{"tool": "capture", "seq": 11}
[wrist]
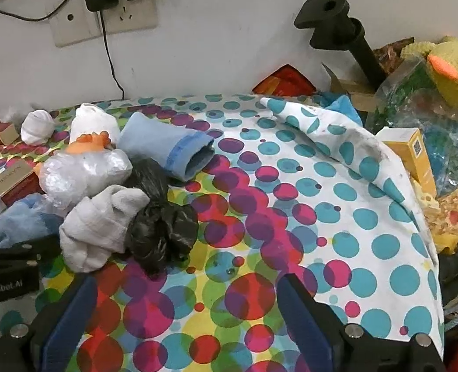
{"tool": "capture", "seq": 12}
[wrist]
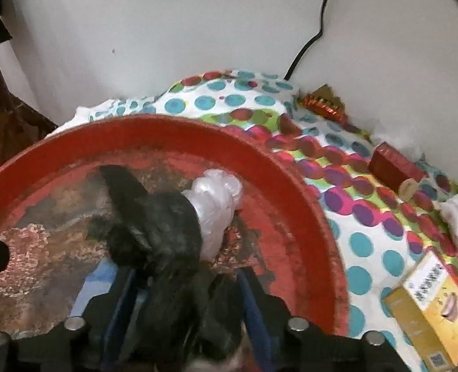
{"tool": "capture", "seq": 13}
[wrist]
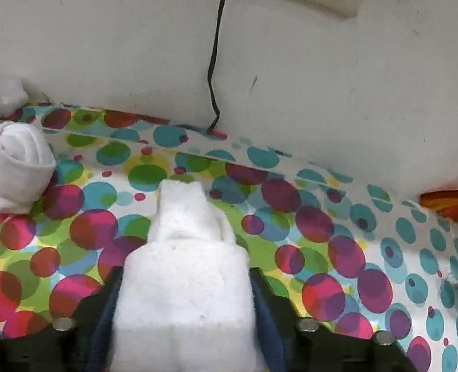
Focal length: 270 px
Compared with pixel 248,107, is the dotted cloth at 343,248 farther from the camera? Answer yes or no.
No
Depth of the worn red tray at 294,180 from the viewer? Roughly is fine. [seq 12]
8 inches
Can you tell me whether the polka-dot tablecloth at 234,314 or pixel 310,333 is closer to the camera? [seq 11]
Pixel 310,333
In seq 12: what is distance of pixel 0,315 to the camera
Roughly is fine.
5 inches
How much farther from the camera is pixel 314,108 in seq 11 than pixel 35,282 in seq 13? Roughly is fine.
7 inches
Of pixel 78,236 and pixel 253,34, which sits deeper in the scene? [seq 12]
Pixel 253,34
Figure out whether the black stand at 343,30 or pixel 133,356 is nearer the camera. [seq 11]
Pixel 133,356
